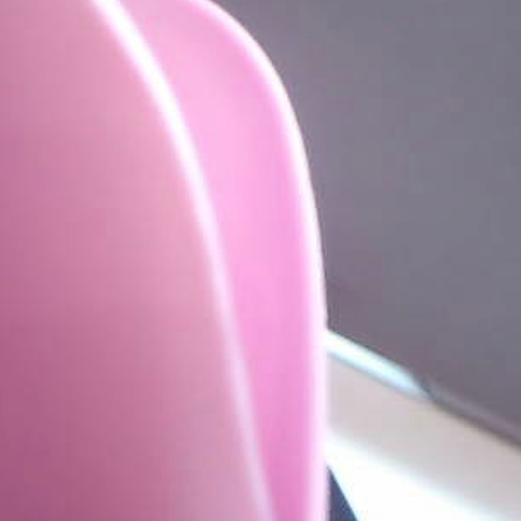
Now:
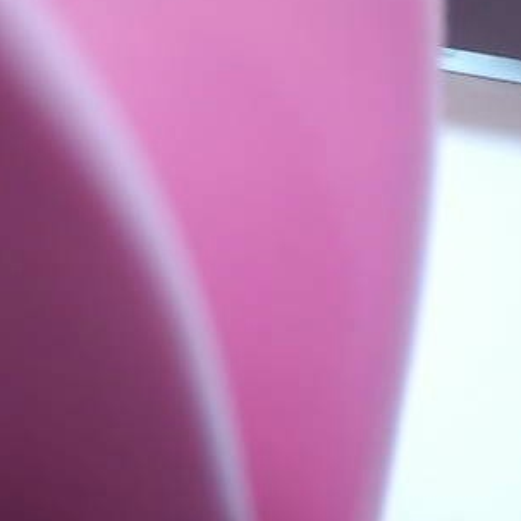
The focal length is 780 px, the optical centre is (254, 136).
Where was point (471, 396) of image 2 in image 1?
out of view
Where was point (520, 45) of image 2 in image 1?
[393, 355]
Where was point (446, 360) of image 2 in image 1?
out of view
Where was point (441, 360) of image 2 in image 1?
out of view
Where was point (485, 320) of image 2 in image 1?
out of view
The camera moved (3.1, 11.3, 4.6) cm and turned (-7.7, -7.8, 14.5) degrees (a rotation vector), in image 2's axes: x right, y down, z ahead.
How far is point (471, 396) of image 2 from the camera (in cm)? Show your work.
In image 1: out of view, so can't triangulate
Depth ≈ 28.8 cm
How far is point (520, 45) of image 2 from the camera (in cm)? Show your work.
In image 1: (393, 355)
Lens distortion: small
With the camera's turn undone = (393, 355) rotated by (7.7, 7.8, -14.5) degrees = (539, 197)
Parallax in y = 197 - 45 = 152 px
Pixels from centre = 197 - 136 = 61 px
Depth = (focal length * move down - pixels from centre * move ahead) / parallax = (780 * 11.3 - 61 * 4.6) / 152 = (8814 - 280.6) / 152 = 8533.4 / 152 = 56.1 cm
